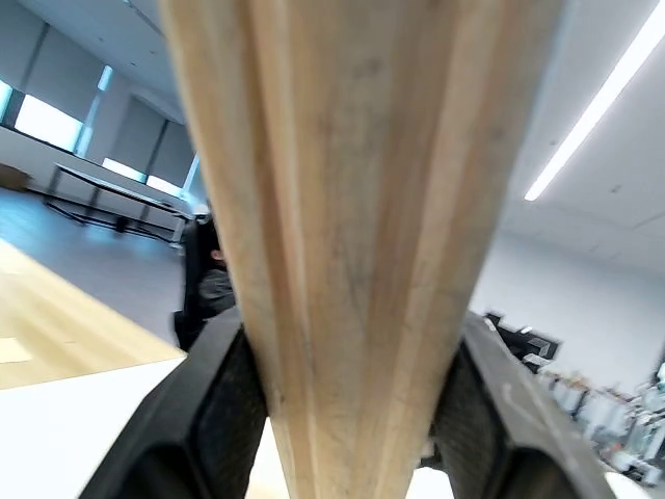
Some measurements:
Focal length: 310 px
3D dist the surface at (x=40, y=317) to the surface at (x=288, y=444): 73.3 cm.
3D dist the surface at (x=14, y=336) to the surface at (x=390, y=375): 68.8 cm.
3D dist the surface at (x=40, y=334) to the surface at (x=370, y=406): 69.5 cm.
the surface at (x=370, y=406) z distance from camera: 7.1 cm.
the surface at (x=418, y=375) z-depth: 6.6 cm.
